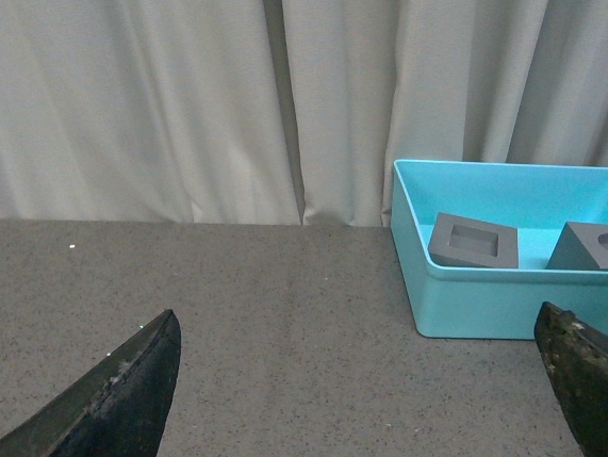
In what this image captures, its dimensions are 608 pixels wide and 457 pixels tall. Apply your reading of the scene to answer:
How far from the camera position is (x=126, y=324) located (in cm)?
46.2

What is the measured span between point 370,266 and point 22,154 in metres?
0.50

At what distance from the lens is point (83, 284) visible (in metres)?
0.52

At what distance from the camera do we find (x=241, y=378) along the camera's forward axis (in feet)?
1.33

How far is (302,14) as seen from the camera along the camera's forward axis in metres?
0.47

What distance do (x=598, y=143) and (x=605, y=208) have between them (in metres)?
0.10

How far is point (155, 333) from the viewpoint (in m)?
0.09

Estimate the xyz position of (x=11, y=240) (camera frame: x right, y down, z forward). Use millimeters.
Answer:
(-408, 17, 595)

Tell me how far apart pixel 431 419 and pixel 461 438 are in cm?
2.8

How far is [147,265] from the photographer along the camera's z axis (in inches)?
21.69

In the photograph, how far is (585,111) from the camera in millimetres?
565

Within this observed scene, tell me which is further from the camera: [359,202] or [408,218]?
[359,202]

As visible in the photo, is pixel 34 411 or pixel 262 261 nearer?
pixel 34 411

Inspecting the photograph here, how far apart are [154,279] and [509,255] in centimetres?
41.1

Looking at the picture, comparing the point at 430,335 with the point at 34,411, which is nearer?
the point at 34,411

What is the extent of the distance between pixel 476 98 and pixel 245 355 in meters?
0.43

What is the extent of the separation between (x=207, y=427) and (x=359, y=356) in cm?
16.0

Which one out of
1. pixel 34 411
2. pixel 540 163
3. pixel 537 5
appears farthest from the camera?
pixel 540 163

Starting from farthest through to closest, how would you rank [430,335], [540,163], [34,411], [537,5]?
[540,163] > [537,5] > [430,335] > [34,411]

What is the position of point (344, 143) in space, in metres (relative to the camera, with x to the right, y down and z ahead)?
(0.053, -0.111, 0.560)

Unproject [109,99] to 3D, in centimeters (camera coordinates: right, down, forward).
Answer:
(-24.2, -16.0, 53.6)

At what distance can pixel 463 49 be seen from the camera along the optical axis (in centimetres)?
49.7

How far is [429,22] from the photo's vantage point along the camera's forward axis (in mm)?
477
